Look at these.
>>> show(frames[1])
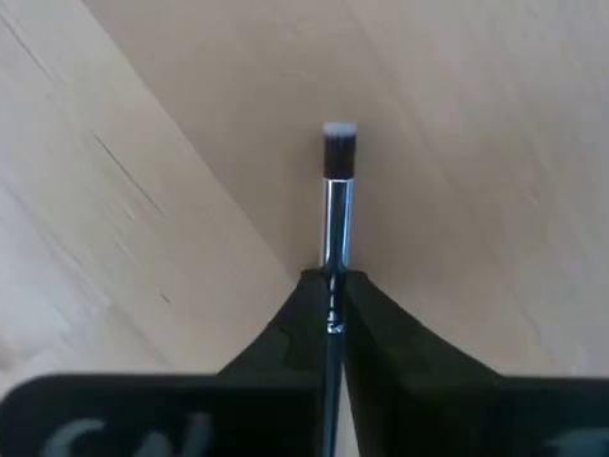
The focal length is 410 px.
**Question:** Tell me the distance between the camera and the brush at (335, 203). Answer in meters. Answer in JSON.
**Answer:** {"answer_m": 0.094}

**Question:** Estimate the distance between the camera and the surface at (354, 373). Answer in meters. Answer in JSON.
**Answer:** {"answer_m": 0.088}

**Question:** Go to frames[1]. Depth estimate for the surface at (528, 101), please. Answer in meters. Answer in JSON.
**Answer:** {"answer_m": 0.085}

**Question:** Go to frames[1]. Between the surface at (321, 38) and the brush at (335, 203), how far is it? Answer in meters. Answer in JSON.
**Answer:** {"answer_m": 0.034}

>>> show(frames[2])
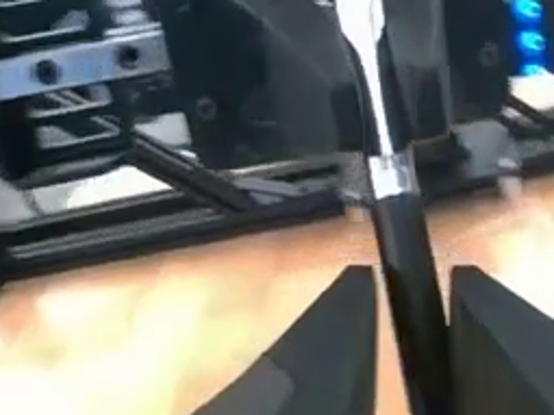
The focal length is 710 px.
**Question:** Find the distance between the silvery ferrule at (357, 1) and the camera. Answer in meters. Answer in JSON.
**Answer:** {"answer_m": 0.114}

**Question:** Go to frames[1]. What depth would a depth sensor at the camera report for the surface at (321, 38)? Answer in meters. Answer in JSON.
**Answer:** {"answer_m": 0.082}

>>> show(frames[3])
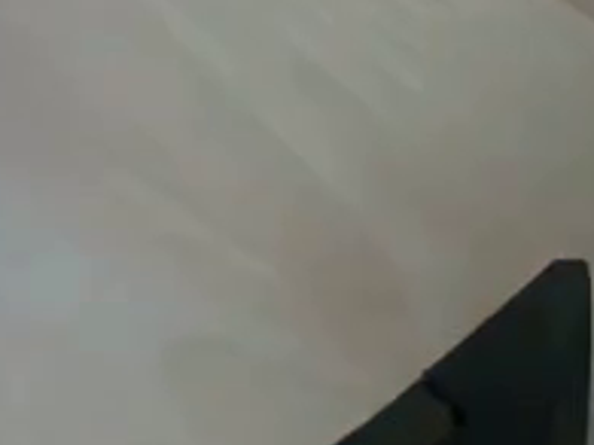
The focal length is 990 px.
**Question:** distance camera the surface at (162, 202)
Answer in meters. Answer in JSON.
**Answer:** {"answer_m": 0.160}

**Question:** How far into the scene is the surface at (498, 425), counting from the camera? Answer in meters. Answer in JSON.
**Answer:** {"answer_m": 0.068}

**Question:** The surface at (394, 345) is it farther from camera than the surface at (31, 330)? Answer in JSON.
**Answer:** {"answer": false}

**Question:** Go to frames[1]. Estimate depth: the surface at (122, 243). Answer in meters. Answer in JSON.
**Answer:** {"answer_m": 0.099}

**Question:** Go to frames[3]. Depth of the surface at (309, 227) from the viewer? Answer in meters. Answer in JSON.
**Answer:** {"answer_m": 0.151}

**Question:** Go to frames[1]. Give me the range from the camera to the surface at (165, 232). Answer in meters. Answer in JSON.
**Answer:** {"answer_m": 0.098}

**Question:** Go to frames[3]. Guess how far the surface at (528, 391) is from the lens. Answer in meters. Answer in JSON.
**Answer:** {"answer_m": 0.071}

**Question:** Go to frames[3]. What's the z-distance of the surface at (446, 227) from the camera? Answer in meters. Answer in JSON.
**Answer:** {"answer_m": 0.143}

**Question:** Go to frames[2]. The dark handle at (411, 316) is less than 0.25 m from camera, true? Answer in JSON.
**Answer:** {"answer": true}

